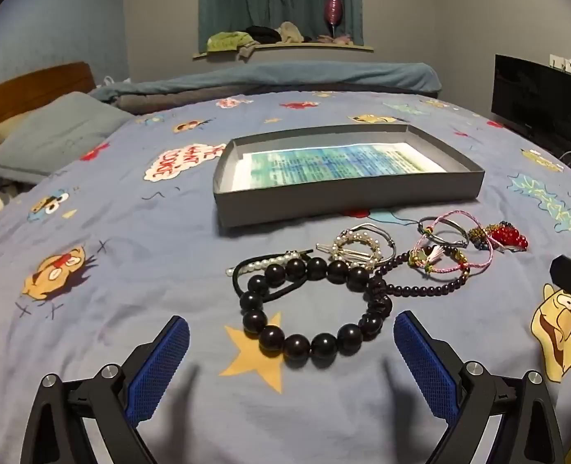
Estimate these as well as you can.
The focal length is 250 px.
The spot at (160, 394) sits 2.8 in from the camera.
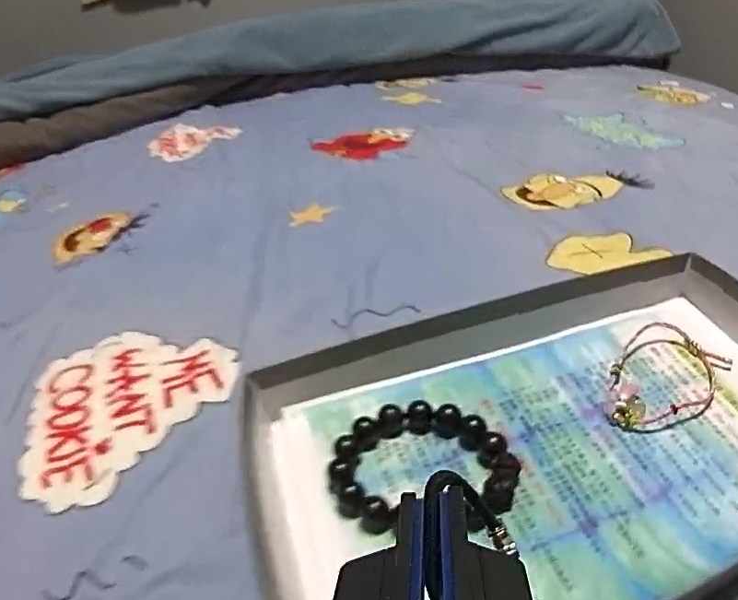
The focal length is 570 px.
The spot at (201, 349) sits 14.4 in from the camera.
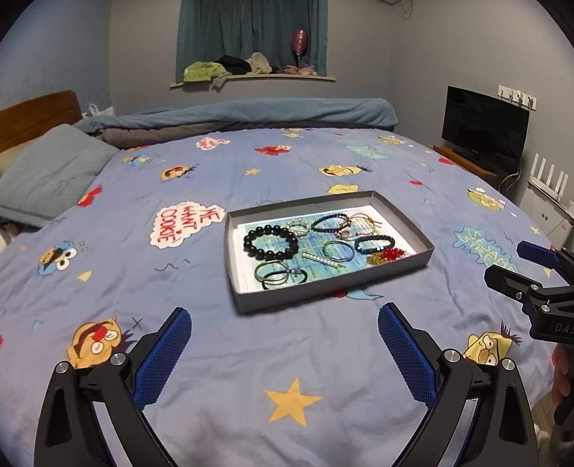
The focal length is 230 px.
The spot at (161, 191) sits 21.3 in from the camera.
